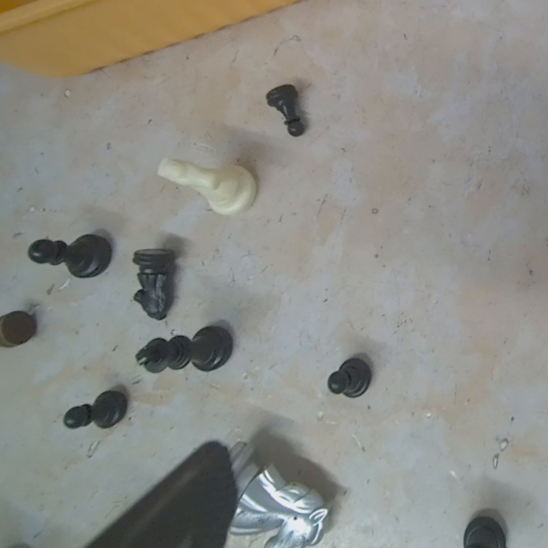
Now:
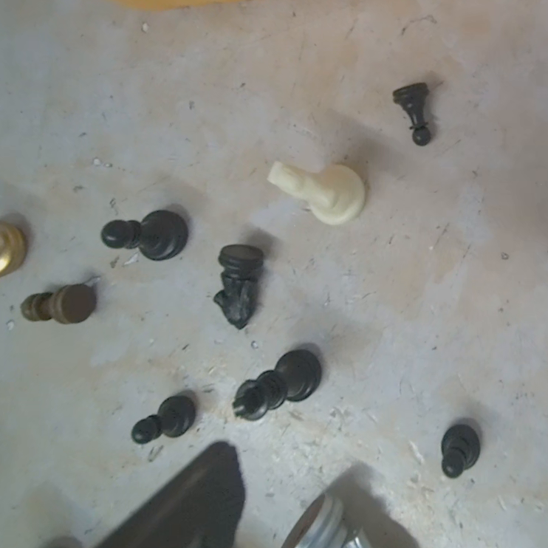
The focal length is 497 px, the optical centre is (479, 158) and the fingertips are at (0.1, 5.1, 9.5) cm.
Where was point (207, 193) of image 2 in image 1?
[126, 214]
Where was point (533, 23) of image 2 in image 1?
[377, 24]
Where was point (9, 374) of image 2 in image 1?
out of view
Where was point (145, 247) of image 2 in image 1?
[70, 264]
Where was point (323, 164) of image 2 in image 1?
[217, 166]
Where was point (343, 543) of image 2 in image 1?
[253, 477]
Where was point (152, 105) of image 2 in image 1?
[76, 153]
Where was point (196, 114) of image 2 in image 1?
[112, 152]
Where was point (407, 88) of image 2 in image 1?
[276, 90]
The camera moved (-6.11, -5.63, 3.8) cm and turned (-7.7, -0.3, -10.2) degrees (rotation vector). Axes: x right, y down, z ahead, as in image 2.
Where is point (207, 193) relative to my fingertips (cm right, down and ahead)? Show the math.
In image 1: (126, 214)
Lens distortion: small
With the camera's turn undone = (126, 214) rotated by (7.7, 0.3, 10.2) degrees = (131, 84)
Disparity in y = 84 - 193 = -109 px
Pixels from centre = 84 - 158 = -74 px
Depth = (focal length * move down - pixels from centre * move ahead) / disparity = (497 * (-5.63) - (-74) * 3.8) / (-109) = (-2798.11 - (-281.2)) / (-109) = -2516.91 / (-109) = 23.1 cm
Right of the camera = (x - centre x) * depth / focal length = (207 - 479) * 23.1 / 497 = -12.6 cm
Down from the camera = (y - centre y) * depth / focal length = (193 - 158) * 23.1 / 497 = 1.6 cm
Offset = (right, down, depth) - fingertips = (-12.6, 1.6, 23.1) - (0.1, 5.1, 9.5) = (-12.7, -3.5, 13.6) cm
Between the fingers? no
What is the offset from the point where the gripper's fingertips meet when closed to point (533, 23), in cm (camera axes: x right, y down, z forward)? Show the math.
In image 1: (377, 24)
Lens distortion: small
With the camera's turn undone = (377, 24) rotated by (7.7, 0.3, 10.2) degrees = (407, -67)
Disparity in x = 407 - 533 = -126 px
Pixels from centre = 407 - 479 = -72 px
Depth = (focal length * move right - pixels from centre * move ahead) / disparity = (497 * (-6.11) - (-72) * 3.8) / (-126) = (-3036.67 - (-273.6)) / (-126) = -2763.07 / (-126) = 21.9 cm
Right of the camera ≈ 2.4 cm
Down from the camera ≈ -5.6 cm
Offset = (right, down, depth) - fingertips = (2.4, -5.6, 21.9) - (0.1, 5.1, 9.5) = (2.3, -10.7, 12.4) cm
Between the fingers? no
